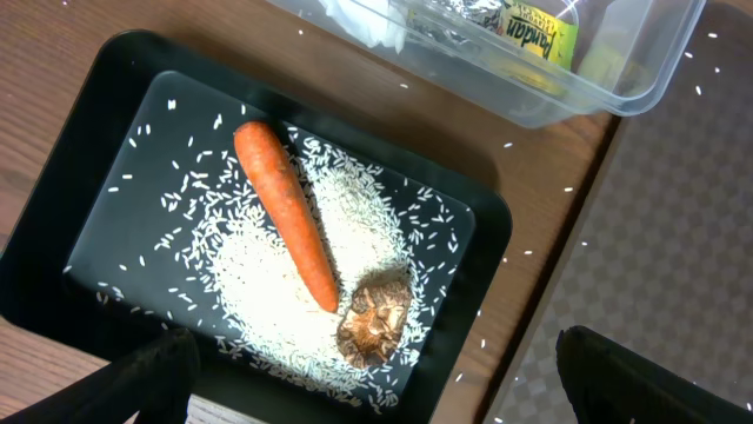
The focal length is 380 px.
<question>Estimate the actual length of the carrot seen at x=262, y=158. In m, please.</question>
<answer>0.133</answer>
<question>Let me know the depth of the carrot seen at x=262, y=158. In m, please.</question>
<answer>0.239</answer>
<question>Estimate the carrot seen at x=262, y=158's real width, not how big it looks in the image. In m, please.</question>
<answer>0.023</answer>
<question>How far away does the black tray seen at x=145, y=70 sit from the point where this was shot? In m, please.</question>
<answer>0.250</answer>
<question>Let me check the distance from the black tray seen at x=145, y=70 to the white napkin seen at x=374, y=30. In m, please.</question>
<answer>0.153</answer>
